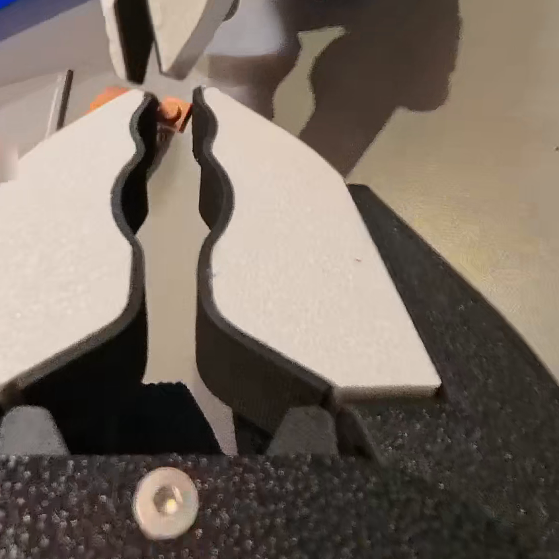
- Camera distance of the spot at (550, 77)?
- The estimated depth of the spot at (550, 77) from the camera is 7.0 in.
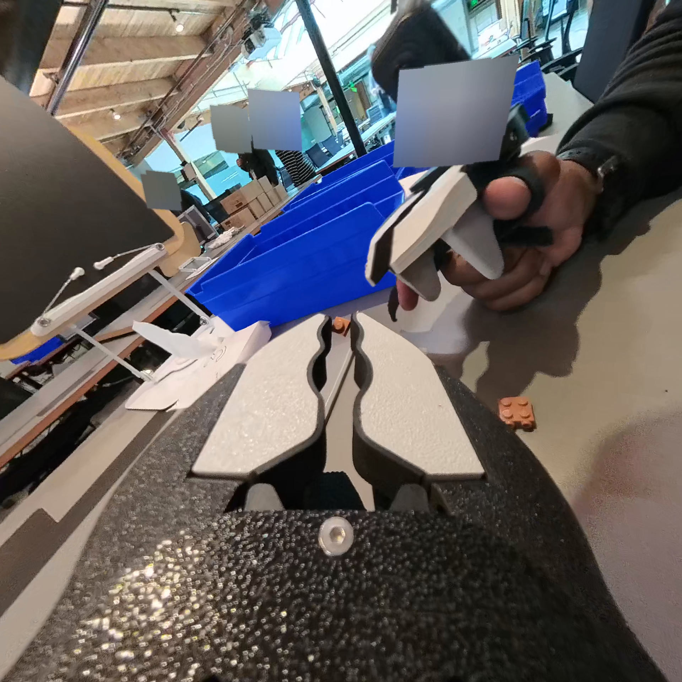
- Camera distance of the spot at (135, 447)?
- The estimated depth of the spot at (135, 447) from the camera is 13.7 in.
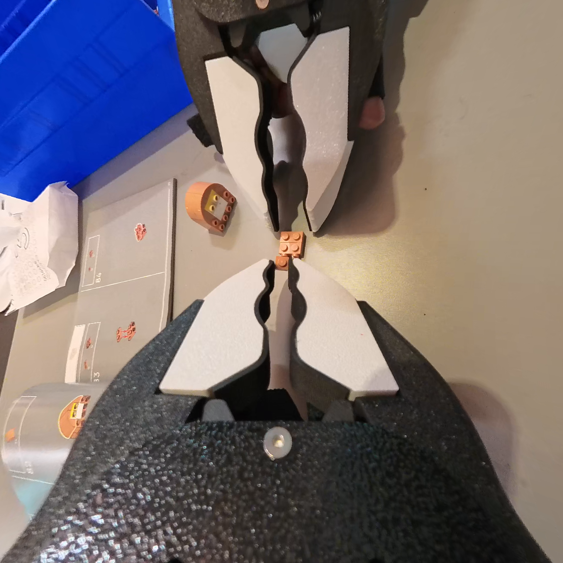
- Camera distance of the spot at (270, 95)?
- The estimated depth of the spot at (270, 95) from the camera is 5.0 in.
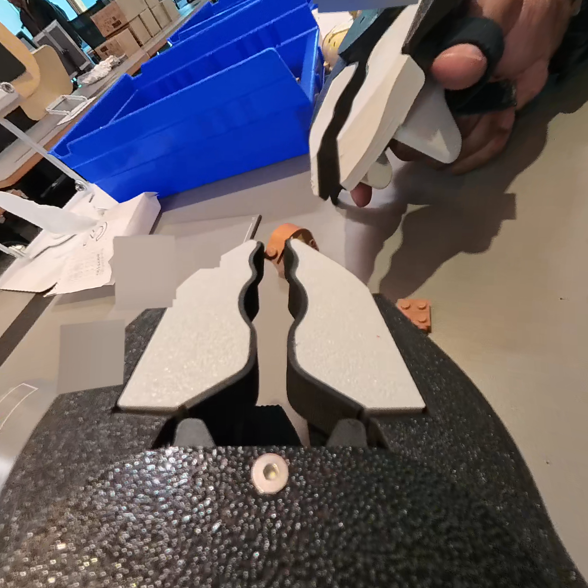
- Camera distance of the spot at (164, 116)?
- The estimated depth of the spot at (164, 116) from the camera is 10.3 in.
